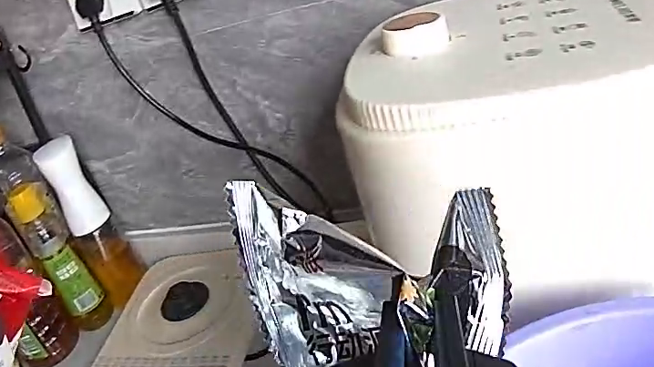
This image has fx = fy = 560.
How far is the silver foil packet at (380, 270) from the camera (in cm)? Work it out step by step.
True span ≈ 6.6 cm
Edges: (250, 299), (500, 244)
Apparent span = √((500 − 250)² + (299 − 244)²) = 256 px
Depth = focal length × true span / apparent span = 560 × 6.6 / 256 = 14.4 cm
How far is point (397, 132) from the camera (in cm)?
24.7
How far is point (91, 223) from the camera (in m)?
0.536
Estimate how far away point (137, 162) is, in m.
0.568
